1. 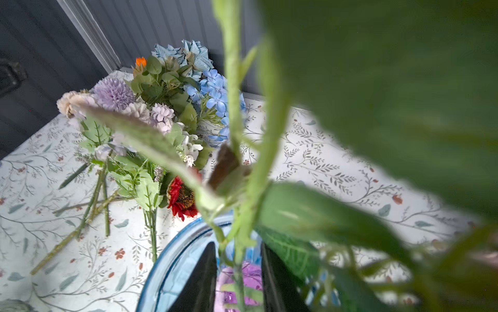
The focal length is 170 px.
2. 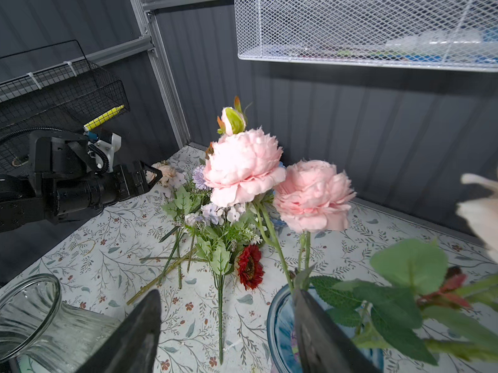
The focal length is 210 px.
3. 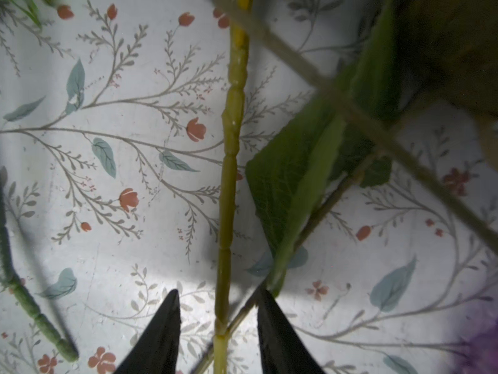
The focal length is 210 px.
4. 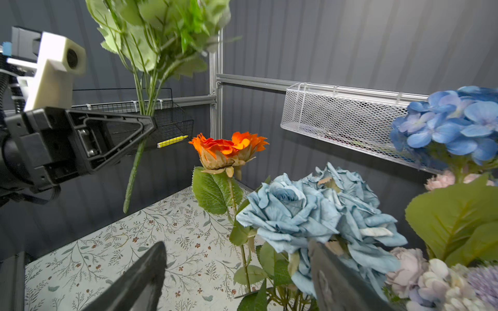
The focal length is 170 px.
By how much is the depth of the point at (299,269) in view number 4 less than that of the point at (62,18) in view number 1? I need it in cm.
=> 37.3
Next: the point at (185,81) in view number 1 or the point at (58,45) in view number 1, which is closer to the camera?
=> point at (185,81) in view number 1
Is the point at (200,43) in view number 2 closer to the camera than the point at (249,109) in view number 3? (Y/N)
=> N
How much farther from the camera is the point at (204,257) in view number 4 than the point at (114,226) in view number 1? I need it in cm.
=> 19.7
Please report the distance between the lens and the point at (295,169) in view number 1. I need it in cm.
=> 36.9
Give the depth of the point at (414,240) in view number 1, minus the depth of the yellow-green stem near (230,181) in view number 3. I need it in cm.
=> 17.1
